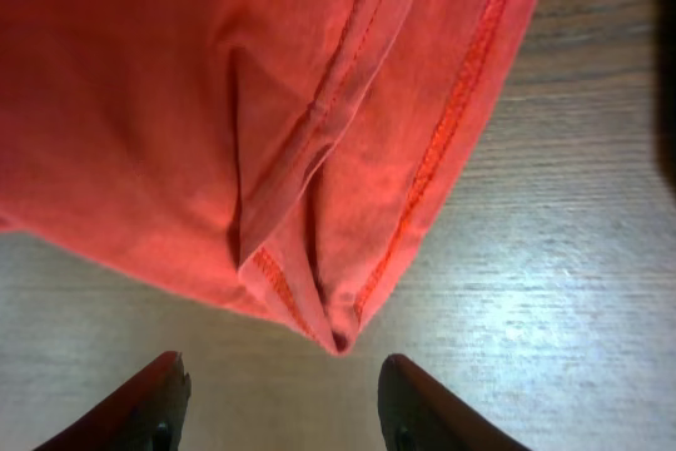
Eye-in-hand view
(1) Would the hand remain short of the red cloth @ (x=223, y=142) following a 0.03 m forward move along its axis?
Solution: yes
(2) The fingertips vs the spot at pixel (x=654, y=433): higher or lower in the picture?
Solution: higher
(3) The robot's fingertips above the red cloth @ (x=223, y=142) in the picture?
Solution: no
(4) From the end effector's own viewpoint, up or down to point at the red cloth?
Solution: up
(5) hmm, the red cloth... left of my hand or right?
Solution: left
